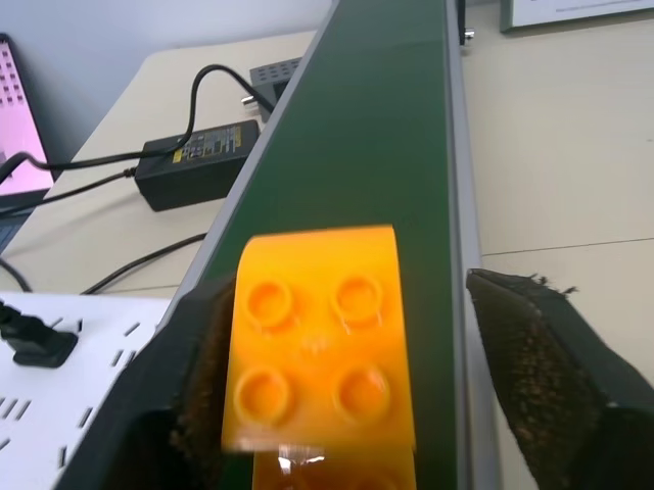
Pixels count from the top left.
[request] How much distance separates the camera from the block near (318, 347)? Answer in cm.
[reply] 7.4 cm
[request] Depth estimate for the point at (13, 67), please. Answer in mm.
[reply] 552 mm
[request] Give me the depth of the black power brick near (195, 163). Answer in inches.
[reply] 11.1 in
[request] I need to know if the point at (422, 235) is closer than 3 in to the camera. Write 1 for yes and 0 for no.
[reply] 0
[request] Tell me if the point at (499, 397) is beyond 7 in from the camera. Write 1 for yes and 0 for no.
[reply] 0
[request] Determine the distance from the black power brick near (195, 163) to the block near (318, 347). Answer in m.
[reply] 0.240 m
